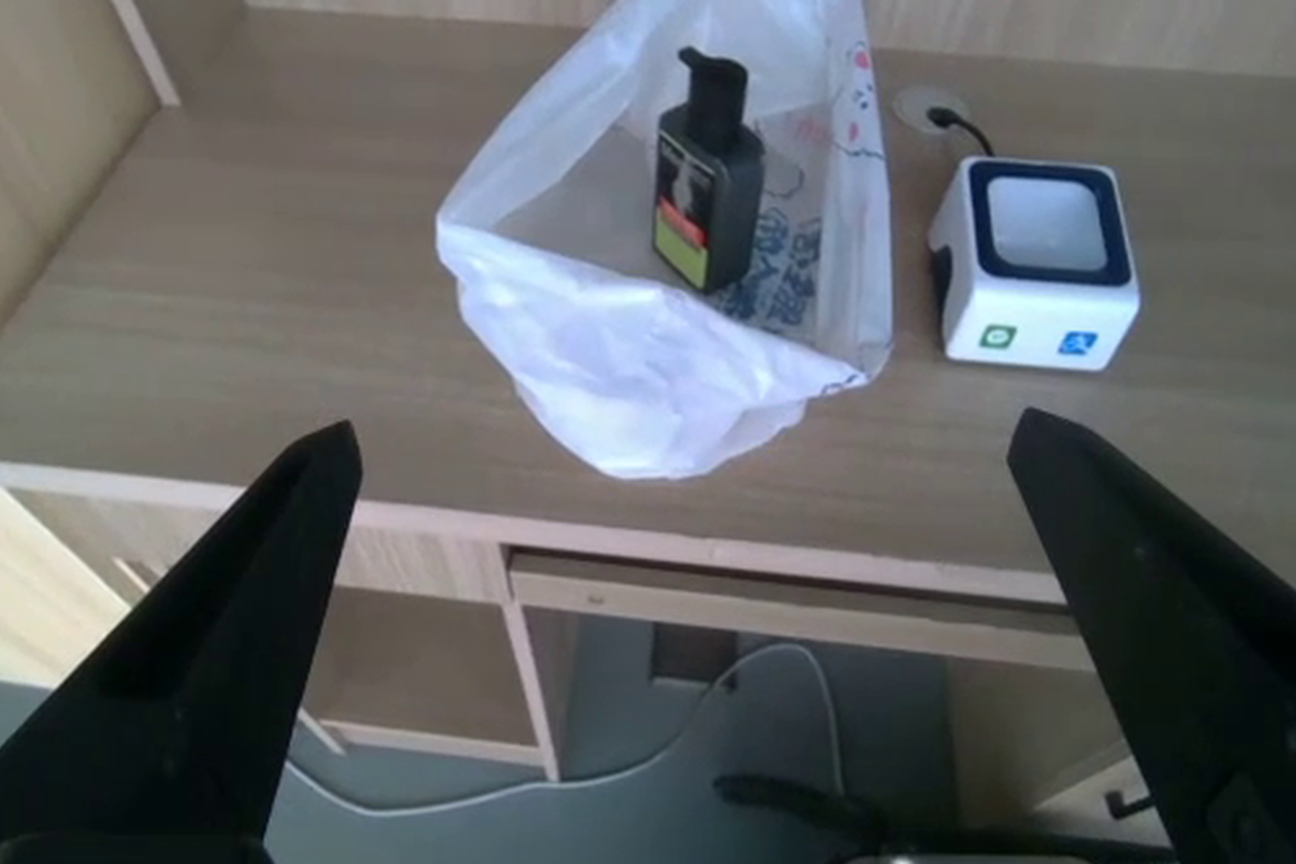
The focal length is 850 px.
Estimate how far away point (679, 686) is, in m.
1.124
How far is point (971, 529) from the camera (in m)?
0.448
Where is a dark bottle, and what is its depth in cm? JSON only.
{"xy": [710, 166], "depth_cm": 46.1}
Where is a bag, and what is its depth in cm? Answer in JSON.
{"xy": [663, 373], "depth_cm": 39.1}
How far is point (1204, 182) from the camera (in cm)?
61.3
